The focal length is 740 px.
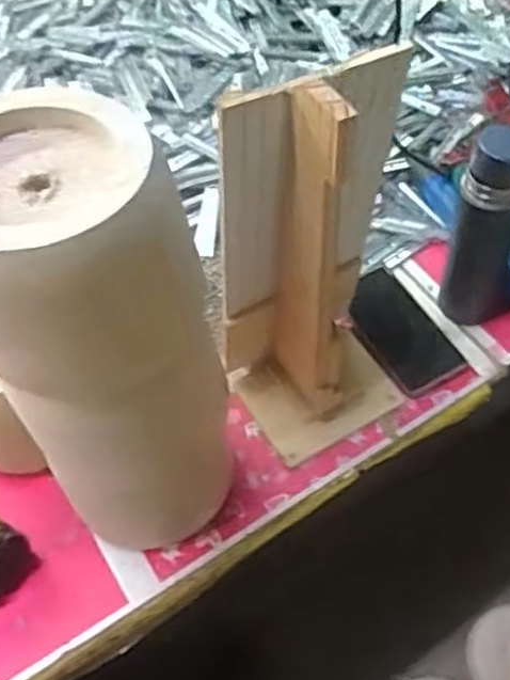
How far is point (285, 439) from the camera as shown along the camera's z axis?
2.403 feet

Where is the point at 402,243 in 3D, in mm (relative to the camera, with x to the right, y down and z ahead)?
(178, -115, 864)

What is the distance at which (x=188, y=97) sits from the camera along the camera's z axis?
3.215ft

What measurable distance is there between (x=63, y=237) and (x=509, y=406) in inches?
49.70

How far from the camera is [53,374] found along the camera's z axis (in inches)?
17.53

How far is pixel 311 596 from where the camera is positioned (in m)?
1.253

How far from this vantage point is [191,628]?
1.243 m

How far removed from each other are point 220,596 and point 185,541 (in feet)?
2.053

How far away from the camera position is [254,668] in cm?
121.9

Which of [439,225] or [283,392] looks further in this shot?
[439,225]

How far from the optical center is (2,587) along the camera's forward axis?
66.9 cm

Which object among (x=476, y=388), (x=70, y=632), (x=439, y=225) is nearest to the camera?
(x=70, y=632)

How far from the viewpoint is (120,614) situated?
660mm

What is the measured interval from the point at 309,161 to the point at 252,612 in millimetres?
954

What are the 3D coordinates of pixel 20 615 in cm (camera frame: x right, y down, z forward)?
(-18.8, 23.1, 67.4)

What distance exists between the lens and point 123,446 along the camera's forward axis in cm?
51.6

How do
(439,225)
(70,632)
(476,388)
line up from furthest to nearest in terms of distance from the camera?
1. (439,225)
2. (476,388)
3. (70,632)

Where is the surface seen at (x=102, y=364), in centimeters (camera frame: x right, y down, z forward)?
(-8.1, 1.4, 44.2)

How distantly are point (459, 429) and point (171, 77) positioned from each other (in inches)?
33.29

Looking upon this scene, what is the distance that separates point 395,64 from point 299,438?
1.219 ft

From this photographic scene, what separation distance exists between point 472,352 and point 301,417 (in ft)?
0.641

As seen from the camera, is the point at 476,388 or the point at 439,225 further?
the point at 439,225
